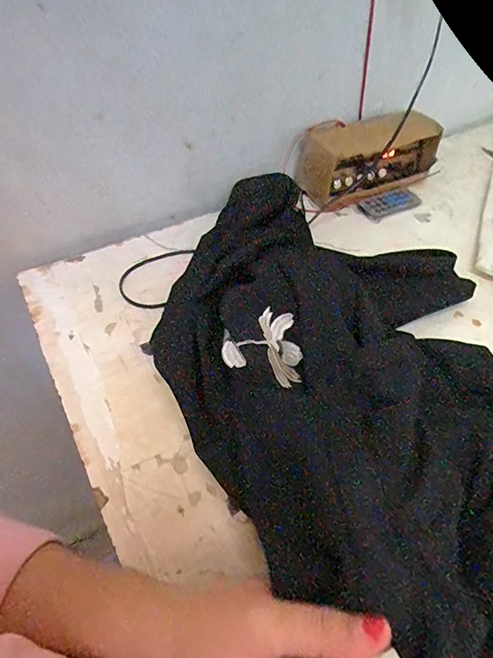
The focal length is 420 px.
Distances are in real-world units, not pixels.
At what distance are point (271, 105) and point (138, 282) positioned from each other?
276mm

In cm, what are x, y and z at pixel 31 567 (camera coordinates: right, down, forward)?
(-12.8, 14.2, 25.0)

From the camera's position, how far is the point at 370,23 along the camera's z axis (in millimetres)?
501

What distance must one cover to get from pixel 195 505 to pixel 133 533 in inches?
1.85

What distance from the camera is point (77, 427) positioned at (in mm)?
355

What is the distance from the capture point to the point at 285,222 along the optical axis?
1.593ft

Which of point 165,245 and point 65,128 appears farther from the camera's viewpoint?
point 165,245

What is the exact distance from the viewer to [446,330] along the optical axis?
1.377 feet

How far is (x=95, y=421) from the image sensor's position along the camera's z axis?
1.178ft

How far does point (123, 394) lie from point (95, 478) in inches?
3.05

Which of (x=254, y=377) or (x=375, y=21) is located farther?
(x=375, y=21)

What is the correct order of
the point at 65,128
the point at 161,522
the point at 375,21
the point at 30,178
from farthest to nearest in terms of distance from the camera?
the point at 375,21, the point at 30,178, the point at 65,128, the point at 161,522

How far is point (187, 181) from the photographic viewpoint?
0.52 meters

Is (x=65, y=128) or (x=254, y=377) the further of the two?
(x=65, y=128)

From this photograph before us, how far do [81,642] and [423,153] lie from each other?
24.56 inches

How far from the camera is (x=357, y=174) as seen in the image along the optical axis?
0.55 m

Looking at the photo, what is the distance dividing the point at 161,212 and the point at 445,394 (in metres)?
0.39

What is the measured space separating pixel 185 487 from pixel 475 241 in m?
0.44

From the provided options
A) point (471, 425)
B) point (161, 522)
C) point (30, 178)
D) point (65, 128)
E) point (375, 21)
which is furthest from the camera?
point (375, 21)

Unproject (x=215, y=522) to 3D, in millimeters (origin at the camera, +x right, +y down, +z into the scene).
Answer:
(-22, 141, 306)

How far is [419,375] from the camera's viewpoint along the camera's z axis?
0.36 m

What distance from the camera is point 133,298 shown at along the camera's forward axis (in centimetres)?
45.5

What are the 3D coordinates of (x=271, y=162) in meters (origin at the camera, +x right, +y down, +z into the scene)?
(0.034, -0.226, 0.572)
